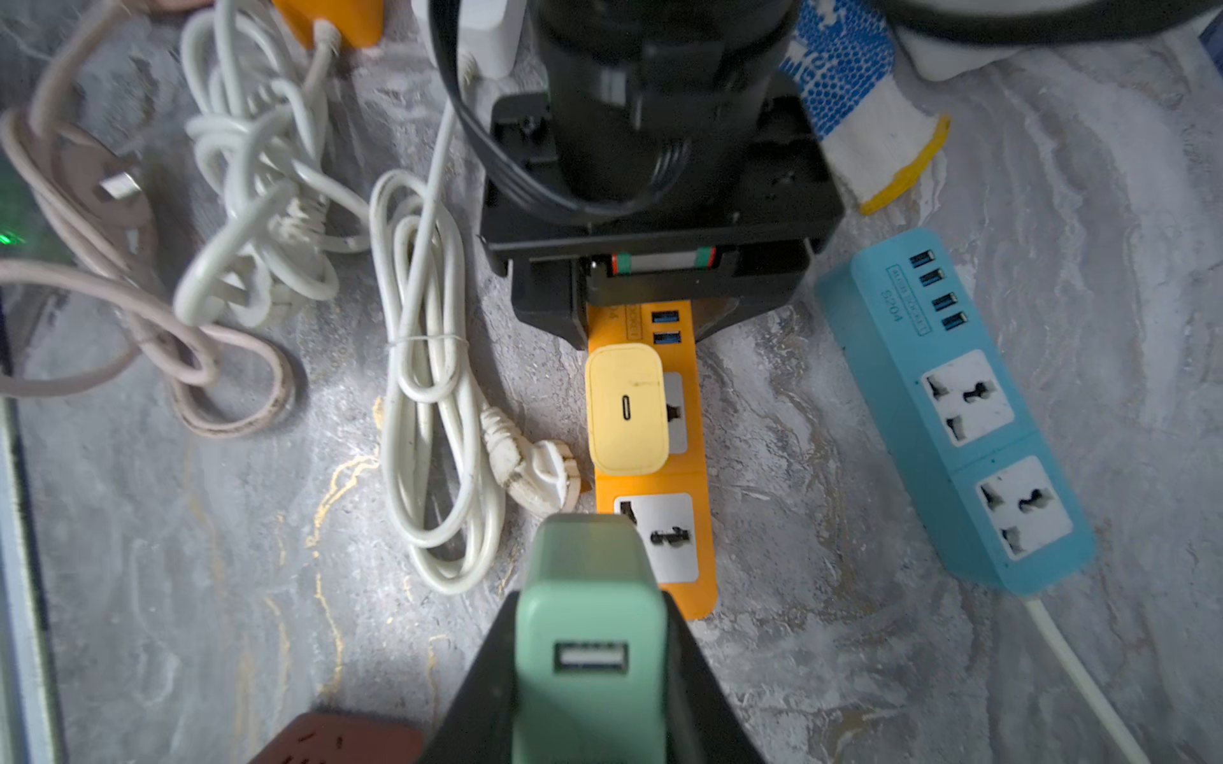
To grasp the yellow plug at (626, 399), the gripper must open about 27 mm.
